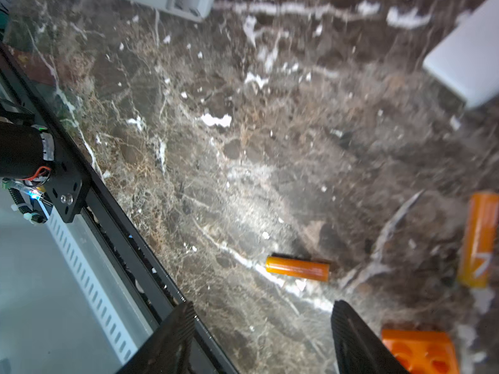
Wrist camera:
- What is the length of the orange battery at <485, 201> at its widest or tallest, whichever is longer? A rough figure will do.
- Maybe 4cm.
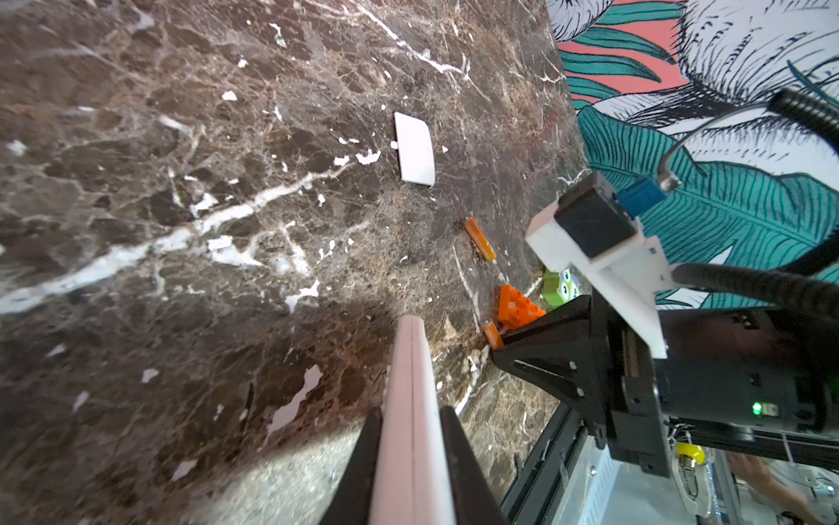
- What is the length of the detached white battery cover at <412, 130> at its widest or tallest, whichever is longer? A rough figure will do.
- Maybe 5cm.
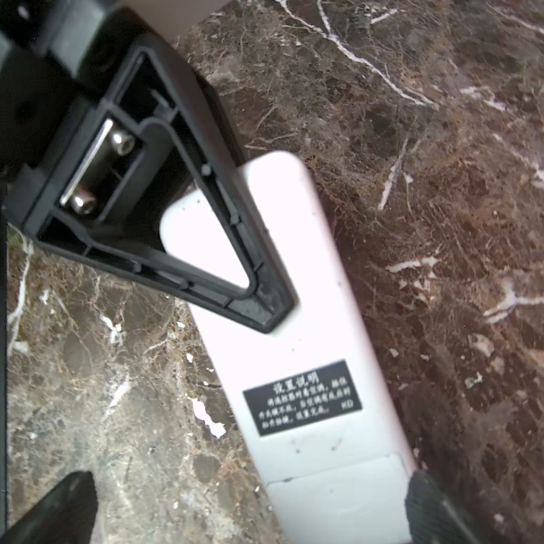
- What is the length of the black label at its widest or tallest, whichever is longer? A rough figure will do.
- Maybe 4cm.
